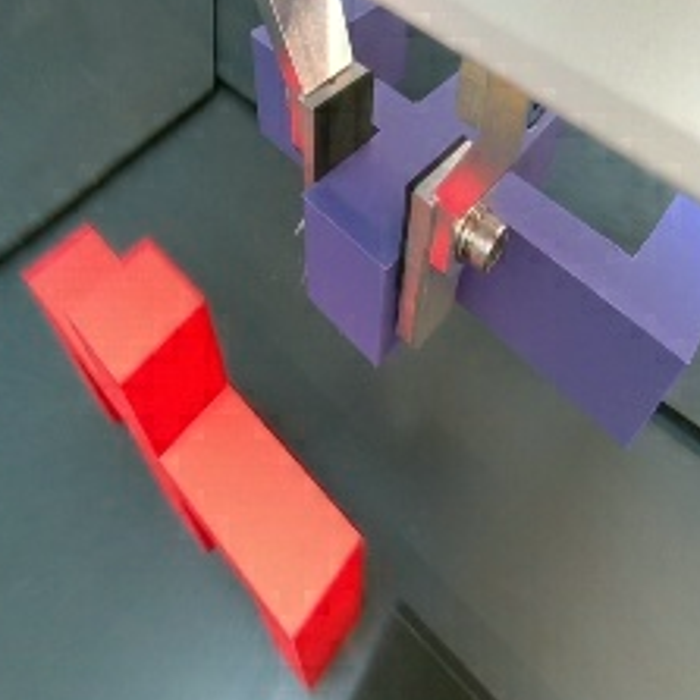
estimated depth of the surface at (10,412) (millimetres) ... 245
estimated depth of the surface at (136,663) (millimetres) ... 193
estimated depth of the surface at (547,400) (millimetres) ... 249
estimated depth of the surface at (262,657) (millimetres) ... 195
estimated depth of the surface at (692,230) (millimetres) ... 151
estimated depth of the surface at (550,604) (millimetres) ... 204
